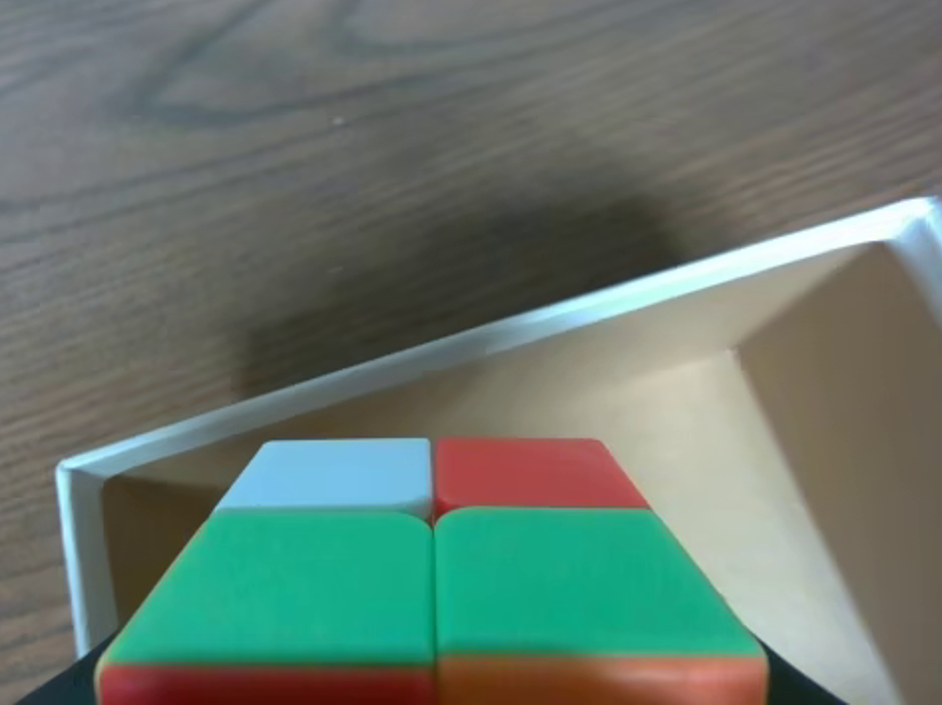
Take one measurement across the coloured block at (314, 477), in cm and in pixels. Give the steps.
Physical size ≈ 2.7 cm
Edge pixels: (237, 477), (431, 477)
Apparent size = 431 − 237 = 194 px
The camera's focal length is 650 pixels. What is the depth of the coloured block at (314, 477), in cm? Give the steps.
Distance = focal length × physical size / apparent size = 650 × 2.7 / 194 = 9.0 cm
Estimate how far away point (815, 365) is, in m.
0.172
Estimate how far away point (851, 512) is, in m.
0.180
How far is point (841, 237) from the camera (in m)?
0.131
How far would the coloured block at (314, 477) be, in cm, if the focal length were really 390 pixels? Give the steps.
Distance = focal length × physical size / apparent size = 390 × 2.7 / 194 = 5.4 cm
